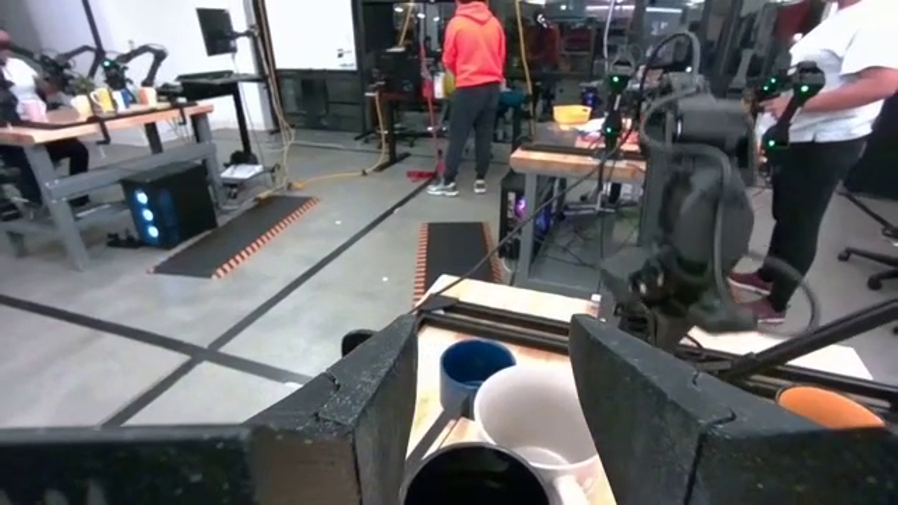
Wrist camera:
Operator: Distance between end-effector fingertips and the black mug located at (477,481)? Round it. Write numbers in words.
Robot: twenty-two centimetres
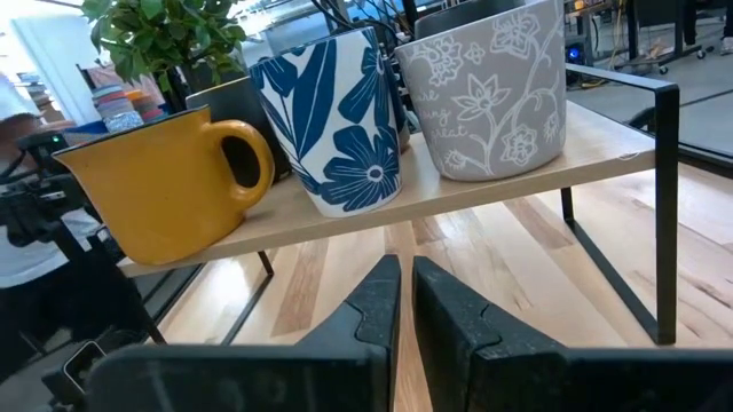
Operator: Distance between end-effector fingertips and the white mug located at (332,126)? Round it. Write numbers in words.
Robot: fourteen centimetres
